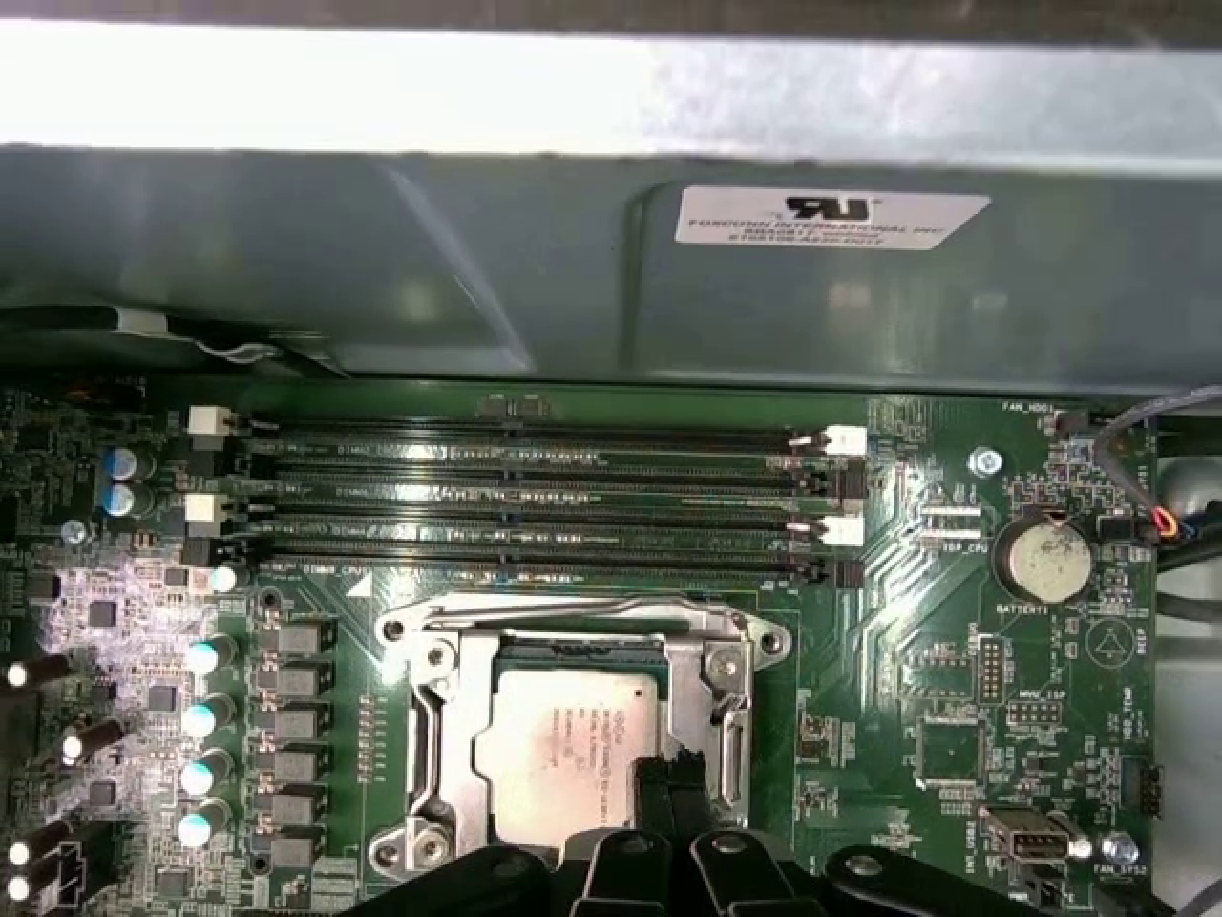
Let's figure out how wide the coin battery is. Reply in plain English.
I'd estimate 23 mm.
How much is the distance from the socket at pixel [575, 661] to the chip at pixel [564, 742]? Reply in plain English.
Estimated: 19 mm.
